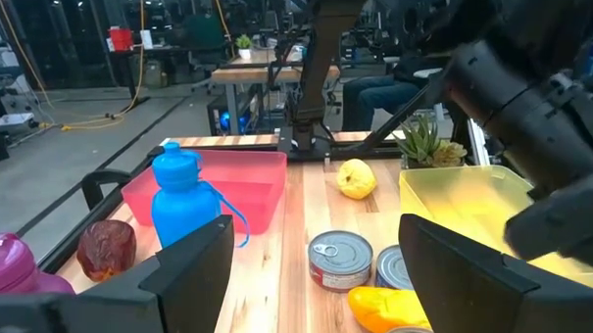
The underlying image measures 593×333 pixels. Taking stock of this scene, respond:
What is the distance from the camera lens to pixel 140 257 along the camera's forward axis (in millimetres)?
469

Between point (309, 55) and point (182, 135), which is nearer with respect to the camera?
point (309, 55)

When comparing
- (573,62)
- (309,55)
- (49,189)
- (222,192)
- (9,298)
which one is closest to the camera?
(9,298)

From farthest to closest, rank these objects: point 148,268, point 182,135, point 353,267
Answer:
point 182,135
point 353,267
point 148,268

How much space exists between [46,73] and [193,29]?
2389 millimetres

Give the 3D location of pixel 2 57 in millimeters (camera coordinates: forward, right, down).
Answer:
(3611, -3389, -1260)

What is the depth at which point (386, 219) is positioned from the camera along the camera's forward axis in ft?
1.740

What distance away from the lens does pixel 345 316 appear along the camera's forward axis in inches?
14.32

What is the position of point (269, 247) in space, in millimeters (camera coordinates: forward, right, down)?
(480, -42, 123)

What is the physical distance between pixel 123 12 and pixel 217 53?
135.7 centimetres

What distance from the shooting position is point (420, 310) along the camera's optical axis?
1.038 ft

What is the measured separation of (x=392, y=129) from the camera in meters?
0.714

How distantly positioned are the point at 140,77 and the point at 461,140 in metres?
4.429

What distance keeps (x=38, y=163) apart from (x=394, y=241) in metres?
3.403

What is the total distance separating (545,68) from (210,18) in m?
4.117

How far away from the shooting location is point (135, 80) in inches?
172.65

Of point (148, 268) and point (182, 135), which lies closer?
point (148, 268)

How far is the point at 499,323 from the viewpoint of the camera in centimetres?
6.3

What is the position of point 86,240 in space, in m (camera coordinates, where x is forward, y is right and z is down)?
(0.414, -0.279, 0.098)

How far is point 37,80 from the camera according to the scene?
14.059 ft

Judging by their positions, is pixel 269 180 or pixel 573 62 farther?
pixel 269 180

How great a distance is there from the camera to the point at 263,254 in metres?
0.466

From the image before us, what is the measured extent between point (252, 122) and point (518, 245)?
8.661 ft
